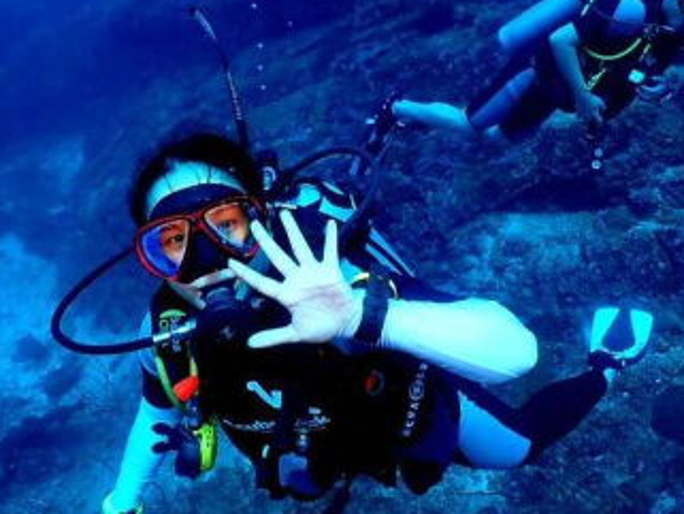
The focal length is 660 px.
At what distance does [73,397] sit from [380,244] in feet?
35.4

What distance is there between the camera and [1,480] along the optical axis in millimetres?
10617

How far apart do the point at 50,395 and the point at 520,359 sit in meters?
12.4

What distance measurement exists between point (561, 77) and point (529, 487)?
395 centimetres

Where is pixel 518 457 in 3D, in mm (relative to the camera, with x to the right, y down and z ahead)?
(1121, 1256, 4462)

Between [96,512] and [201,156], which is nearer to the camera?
[201,156]

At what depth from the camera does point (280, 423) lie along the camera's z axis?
8.58ft

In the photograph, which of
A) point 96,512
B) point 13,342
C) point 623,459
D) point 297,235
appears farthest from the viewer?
point 13,342

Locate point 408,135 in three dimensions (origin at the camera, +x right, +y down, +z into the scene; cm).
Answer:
(98, -186, 980)

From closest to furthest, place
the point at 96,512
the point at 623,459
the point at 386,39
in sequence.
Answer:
the point at 623,459, the point at 96,512, the point at 386,39

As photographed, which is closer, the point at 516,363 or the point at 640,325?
the point at 516,363

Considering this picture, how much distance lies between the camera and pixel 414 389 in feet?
9.86

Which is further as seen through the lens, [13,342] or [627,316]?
[13,342]

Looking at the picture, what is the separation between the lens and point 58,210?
1801 cm

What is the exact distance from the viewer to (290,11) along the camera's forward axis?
1755cm

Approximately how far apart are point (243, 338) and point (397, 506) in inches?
208

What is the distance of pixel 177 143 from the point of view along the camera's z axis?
9.20ft

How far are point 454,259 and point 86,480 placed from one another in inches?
245

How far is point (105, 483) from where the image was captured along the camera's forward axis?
9731 mm

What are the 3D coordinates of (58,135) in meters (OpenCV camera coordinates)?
(-9.77, -4.19, 21.73)

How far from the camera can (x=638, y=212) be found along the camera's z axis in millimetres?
7989

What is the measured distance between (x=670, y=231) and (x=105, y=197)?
1171 cm

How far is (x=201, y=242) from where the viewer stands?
8.29 ft
